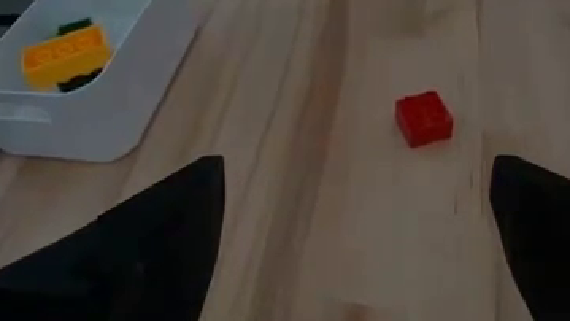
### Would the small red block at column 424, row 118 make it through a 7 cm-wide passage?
yes

